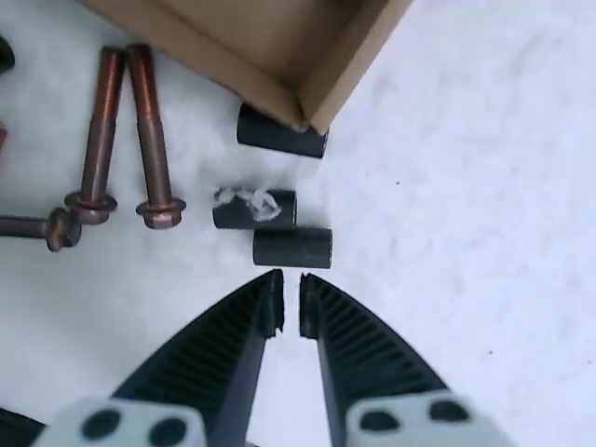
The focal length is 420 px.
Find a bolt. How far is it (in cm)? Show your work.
Position in the image: (160, 211)
Edges: (152, 56), (162, 229)
Size in pixels = sqrt((162 - 152)**2 + (229 - 56)**2) = 173 px
Actual size ~ 6.7 cm
Distance from the camera = focal length * actual size / size in pixels = 420 * 6.7 / 173 = 16.3 cm
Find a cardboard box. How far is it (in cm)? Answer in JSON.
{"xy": [292, 56], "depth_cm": 15.5}
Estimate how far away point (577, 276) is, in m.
0.20
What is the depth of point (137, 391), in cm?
8.2
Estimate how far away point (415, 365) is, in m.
0.09
